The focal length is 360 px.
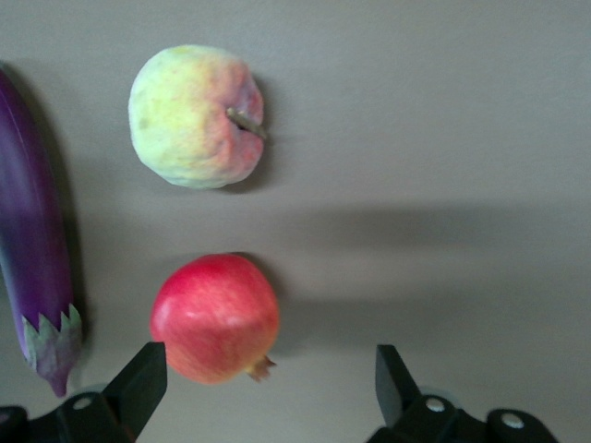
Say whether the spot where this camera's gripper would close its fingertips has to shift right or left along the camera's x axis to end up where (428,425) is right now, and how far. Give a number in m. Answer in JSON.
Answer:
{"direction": "right", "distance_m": 0.046}

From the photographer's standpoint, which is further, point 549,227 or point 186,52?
point 549,227

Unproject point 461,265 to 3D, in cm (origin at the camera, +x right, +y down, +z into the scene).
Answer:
(11.5, 3.0, 25.0)

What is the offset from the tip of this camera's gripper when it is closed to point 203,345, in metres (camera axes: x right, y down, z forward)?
(-0.042, 0.010, 0.037)

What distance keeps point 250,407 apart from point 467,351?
0.173 meters

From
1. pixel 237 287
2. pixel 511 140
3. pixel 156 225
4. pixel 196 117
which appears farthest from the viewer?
pixel 156 225

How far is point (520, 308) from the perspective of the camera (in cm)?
25.2

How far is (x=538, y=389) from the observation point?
0.263 m

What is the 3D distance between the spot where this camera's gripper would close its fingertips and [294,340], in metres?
0.111

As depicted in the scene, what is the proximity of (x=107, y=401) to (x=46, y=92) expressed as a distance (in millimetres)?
232

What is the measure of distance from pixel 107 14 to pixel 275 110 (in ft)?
0.423

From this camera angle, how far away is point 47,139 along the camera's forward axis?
253 millimetres

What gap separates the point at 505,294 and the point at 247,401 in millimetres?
211

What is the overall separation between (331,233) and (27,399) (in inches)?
11.28

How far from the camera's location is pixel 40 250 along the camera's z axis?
0.779 ft

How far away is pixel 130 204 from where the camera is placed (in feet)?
0.850

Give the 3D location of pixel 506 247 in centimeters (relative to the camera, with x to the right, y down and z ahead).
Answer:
(14.4, 1.7, 24.5)

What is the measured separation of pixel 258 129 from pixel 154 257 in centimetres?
12.7

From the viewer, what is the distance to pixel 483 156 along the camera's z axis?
0.236 metres

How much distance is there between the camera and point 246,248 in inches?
10.23

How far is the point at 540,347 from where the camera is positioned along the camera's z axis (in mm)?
256

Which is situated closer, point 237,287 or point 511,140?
point 237,287

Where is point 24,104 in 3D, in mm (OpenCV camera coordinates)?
(-183, -79, 236)

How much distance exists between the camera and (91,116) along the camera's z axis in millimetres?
249

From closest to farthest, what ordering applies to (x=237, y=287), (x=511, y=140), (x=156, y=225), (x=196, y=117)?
(x=196, y=117), (x=237, y=287), (x=511, y=140), (x=156, y=225)

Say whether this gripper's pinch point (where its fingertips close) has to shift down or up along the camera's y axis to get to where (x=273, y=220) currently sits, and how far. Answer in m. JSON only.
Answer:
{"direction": "up", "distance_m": 0.062}

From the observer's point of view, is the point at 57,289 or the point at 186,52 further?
the point at 57,289
